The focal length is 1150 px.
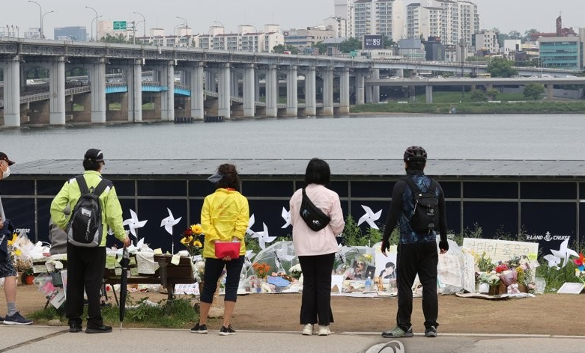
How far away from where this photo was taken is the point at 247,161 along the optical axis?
26.1m

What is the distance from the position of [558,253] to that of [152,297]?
7106mm

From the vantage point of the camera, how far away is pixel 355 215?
21701 mm

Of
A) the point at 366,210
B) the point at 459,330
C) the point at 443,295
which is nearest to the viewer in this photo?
the point at 459,330

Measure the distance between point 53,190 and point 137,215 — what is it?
1779 mm

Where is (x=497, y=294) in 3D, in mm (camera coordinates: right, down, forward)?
(2435, 1401, 13702)

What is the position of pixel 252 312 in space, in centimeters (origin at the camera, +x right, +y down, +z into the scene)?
(-44, 148, 1241)

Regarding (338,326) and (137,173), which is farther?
(137,173)

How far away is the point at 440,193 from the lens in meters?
10.8

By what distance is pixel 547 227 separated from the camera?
2115 centimetres

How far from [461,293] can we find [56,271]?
487 centimetres

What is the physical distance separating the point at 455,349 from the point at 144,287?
5.47 m

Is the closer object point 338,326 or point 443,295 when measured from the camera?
point 338,326

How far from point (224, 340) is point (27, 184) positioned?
13.4m

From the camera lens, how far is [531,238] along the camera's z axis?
21189mm

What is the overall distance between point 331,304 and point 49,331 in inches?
141

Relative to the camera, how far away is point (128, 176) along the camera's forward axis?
22738mm

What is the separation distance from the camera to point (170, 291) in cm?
1219

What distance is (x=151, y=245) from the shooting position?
2237cm

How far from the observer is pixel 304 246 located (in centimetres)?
1082

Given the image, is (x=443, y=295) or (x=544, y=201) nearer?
(x=443, y=295)

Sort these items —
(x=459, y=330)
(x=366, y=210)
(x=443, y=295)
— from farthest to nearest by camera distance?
(x=366, y=210)
(x=443, y=295)
(x=459, y=330)

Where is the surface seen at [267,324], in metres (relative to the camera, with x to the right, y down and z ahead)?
(-0.26, 1.51, 11.67)
